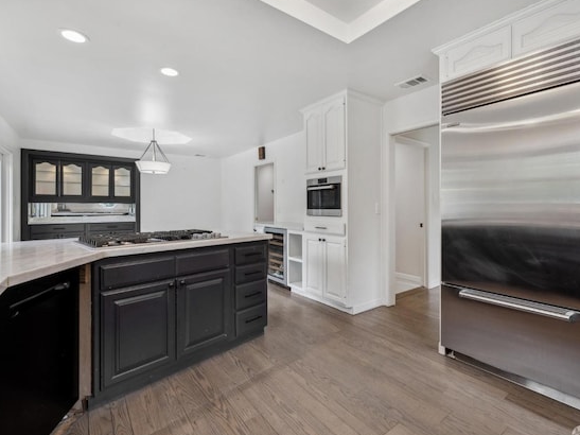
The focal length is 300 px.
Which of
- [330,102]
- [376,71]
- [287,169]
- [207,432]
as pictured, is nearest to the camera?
[207,432]

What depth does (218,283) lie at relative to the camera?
2.34 m

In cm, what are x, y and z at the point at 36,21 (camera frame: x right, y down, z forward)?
(-168, -131, 208)

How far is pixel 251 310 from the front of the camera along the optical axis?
8.53ft

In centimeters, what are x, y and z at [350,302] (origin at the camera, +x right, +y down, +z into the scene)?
(67, 94, 325)

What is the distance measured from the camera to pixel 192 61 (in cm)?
259

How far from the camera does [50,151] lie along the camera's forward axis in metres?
5.55

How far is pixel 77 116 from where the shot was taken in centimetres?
412

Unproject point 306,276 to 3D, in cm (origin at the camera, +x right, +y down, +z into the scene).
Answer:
(23, 77, 386)

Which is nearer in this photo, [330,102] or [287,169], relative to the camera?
[330,102]

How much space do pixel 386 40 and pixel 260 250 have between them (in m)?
1.97

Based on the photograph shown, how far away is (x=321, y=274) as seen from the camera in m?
3.59

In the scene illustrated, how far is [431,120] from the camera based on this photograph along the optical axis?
9.96ft

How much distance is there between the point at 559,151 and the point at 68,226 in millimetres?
6879

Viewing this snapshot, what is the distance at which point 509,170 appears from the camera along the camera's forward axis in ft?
6.19

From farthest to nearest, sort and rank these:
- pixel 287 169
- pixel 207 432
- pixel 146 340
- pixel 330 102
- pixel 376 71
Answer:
pixel 287 169, pixel 330 102, pixel 376 71, pixel 146 340, pixel 207 432

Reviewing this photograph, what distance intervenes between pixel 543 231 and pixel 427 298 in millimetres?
2231

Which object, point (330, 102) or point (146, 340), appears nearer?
point (146, 340)

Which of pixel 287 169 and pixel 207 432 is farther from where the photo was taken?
pixel 287 169

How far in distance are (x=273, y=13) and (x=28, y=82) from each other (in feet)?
8.84

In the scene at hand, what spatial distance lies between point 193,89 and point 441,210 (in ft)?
8.95

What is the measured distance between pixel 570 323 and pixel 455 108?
5.22ft

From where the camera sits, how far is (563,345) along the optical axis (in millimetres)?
1692
